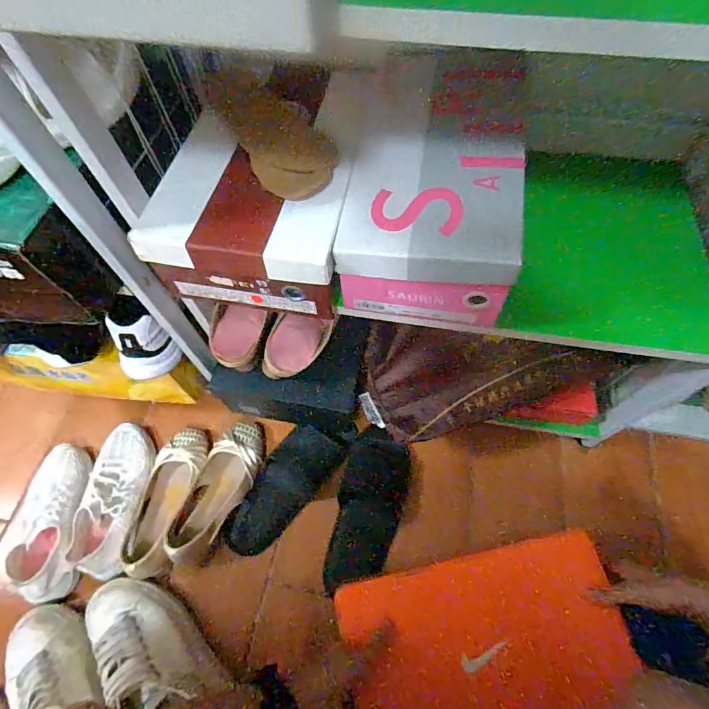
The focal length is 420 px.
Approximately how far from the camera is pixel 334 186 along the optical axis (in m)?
0.409

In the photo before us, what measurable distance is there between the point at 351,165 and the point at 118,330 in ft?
1.146

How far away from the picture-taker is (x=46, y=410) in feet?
2.626

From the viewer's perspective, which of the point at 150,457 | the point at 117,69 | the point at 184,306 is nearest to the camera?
the point at 117,69

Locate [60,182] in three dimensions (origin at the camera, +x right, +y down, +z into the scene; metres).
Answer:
(-0.248, -0.146, 0.353)

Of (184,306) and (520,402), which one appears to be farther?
(520,402)

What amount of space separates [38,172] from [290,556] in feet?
2.033

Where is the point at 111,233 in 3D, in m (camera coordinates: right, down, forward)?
(-0.237, -0.119, 0.411)

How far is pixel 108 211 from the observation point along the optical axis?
1.312ft

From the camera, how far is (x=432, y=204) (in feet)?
1.251

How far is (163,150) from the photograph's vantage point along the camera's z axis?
1.450 ft

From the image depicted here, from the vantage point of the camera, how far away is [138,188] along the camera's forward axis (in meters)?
0.400

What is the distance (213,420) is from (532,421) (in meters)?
0.571

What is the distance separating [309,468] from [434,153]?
534mm

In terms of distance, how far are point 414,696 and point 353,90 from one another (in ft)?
2.279

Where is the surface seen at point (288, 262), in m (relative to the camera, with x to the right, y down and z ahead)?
(-0.060, -0.085, 0.383)

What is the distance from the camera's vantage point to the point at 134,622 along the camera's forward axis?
1.982 ft

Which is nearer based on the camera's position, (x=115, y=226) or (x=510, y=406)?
(x=115, y=226)

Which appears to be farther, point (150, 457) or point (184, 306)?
point (150, 457)

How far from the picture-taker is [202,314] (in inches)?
22.09

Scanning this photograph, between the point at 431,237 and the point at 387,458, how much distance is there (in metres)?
0.460

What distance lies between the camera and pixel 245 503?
72.7cm

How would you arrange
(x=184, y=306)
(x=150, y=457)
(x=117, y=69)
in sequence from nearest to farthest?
(x=117, y=69) → (x=184, y=306) → (x=150, y=457)
